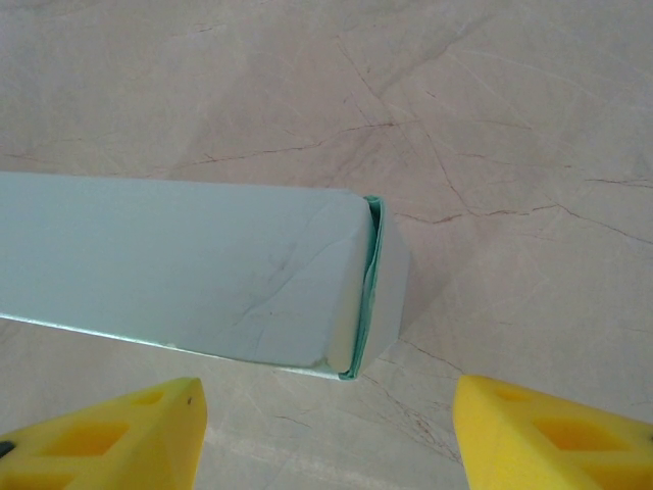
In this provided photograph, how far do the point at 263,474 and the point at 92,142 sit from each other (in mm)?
212

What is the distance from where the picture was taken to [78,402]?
0.222 m

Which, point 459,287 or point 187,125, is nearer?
point 459,287

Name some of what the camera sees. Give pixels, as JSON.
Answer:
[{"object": "paper box", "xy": [173, 265]}]

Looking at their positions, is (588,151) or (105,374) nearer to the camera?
(588,151)

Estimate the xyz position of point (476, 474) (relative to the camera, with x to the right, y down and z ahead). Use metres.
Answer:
(0.032, 0.047, 0.081)

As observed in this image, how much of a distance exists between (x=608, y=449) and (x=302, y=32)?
218 mm

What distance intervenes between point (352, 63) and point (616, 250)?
0.148m

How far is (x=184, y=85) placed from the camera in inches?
9.07

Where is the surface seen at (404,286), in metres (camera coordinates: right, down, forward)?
(0.037, 0.018, 0.178)

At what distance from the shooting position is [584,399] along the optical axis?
15.8 cm

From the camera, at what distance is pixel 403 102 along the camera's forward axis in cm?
19.4

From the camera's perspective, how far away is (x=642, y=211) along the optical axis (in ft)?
0.530

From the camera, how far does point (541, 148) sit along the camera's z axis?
0.175m

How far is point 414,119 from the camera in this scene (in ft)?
0.629

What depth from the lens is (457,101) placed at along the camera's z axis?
0.187 metres

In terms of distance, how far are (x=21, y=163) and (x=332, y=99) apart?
20.7 cm

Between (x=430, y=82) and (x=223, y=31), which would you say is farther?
(x=223, y=31)
